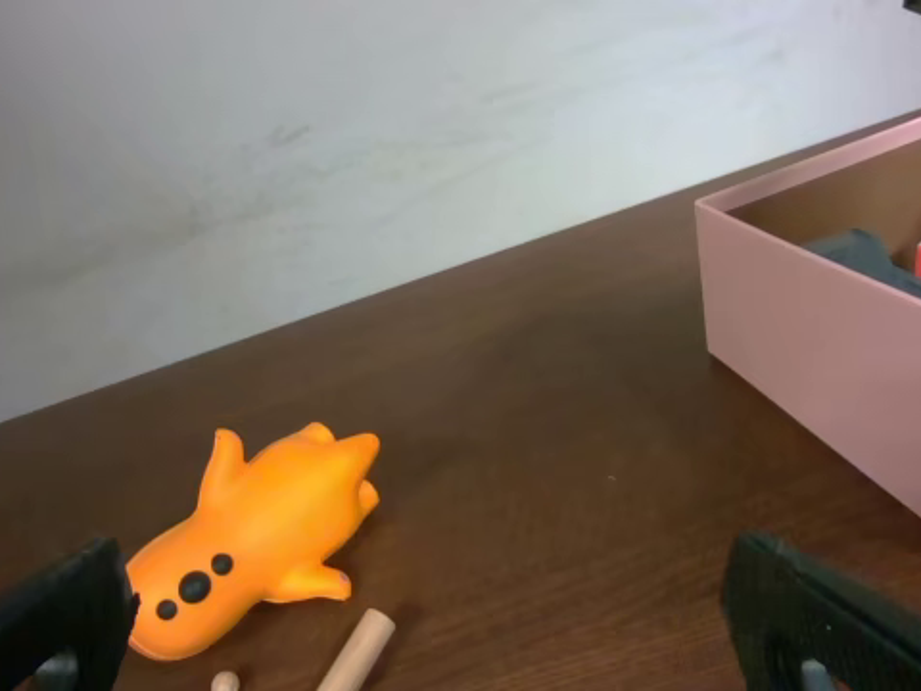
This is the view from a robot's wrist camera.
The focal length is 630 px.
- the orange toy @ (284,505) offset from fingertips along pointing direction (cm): 17.2
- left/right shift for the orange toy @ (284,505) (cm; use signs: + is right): -7.3
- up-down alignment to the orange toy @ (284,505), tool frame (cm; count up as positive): -13.5
